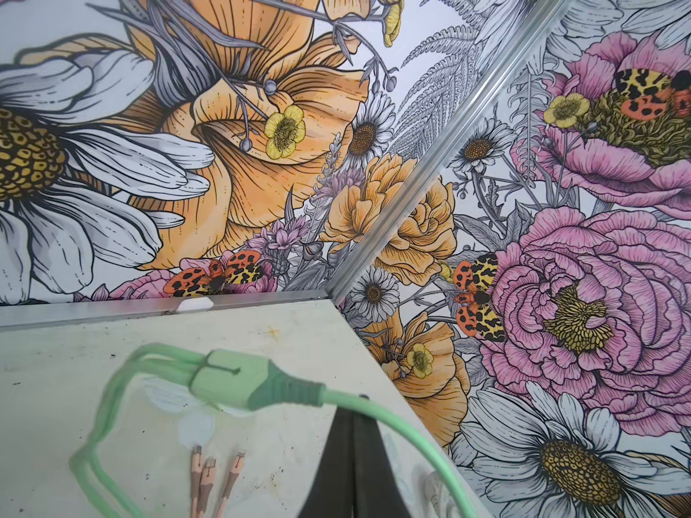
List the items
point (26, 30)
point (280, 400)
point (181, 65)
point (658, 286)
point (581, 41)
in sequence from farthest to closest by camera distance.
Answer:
1. point (581, 41)
2. point (658, 286)
3. point (181, 65)
4. point (26, 30)
5. point (280, 400)

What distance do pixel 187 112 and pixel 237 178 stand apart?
3.63 inches

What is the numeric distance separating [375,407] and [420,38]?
46.2 centimetres

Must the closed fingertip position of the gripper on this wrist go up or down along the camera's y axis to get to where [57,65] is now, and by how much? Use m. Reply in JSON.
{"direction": "up", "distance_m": 0.175}

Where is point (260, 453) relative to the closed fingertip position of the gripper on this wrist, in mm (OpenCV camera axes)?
(-92, 143, 218)

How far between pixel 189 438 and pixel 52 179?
9.56 inches

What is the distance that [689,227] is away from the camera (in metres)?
0.409

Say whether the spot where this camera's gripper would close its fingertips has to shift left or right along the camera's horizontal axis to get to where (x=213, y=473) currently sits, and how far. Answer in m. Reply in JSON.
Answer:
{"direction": "left", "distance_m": 0.122}

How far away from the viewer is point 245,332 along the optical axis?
0.429m

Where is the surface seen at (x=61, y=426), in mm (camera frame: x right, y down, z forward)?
(-220, 122, 237)

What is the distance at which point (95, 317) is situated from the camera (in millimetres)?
323

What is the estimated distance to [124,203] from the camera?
11.58 inches

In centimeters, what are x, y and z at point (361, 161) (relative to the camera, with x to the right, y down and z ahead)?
(2.7, -15.6, 48.8)

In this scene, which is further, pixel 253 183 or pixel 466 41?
pixel 466 41

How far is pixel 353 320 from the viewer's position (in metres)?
0.716

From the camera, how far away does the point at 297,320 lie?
526 millimetres

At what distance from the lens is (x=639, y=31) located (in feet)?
1.447

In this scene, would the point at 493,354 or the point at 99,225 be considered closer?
the point at 99,225

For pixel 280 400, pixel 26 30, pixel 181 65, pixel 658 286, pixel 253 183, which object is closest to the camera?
pixel 280 400

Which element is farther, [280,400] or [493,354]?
[493,354]

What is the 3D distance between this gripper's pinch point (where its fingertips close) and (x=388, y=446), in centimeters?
40.2

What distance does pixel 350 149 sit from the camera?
0.451 meters

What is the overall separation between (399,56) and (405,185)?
0.263 m

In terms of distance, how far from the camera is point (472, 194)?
1.891 feet

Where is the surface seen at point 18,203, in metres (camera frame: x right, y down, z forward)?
(-0.263, -0.042, 0.243)

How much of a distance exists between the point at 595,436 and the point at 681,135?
45.5cm
